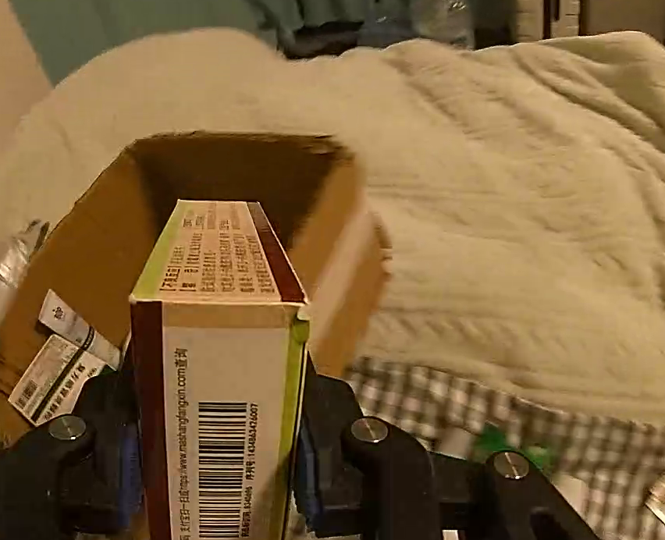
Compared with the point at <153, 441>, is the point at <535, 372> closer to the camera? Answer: No.
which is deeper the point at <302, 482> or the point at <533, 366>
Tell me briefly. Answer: My answer is the point at <533, 366>.
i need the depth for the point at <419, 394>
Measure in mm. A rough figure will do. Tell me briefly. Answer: 368 millimeters.
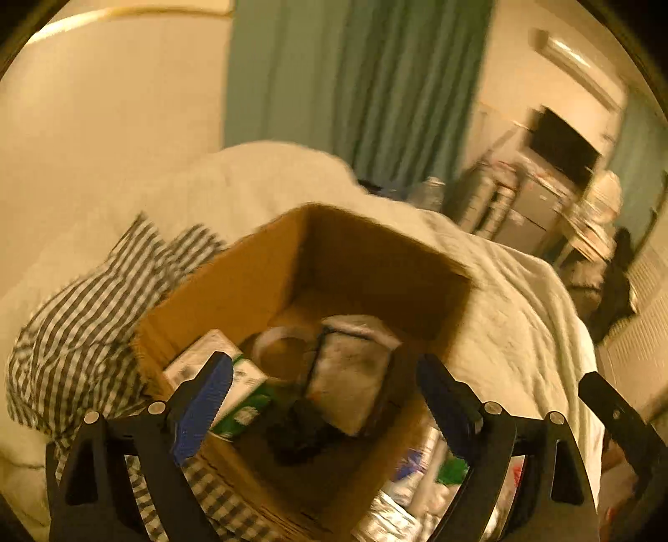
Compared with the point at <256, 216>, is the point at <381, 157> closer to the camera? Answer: No.
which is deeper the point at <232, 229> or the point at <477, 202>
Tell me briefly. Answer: My answer is the point at <477, 202>.
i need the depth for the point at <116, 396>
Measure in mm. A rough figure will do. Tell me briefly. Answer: 223 millimeters.
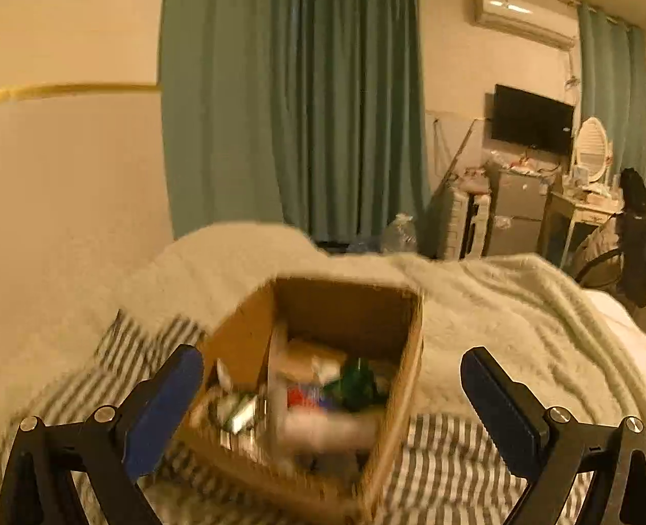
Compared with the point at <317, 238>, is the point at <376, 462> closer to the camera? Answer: Yes.
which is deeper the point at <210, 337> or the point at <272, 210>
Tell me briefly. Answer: My answer is the point at <272, 210>.
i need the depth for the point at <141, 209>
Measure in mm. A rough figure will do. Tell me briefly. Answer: 733 millimeters.
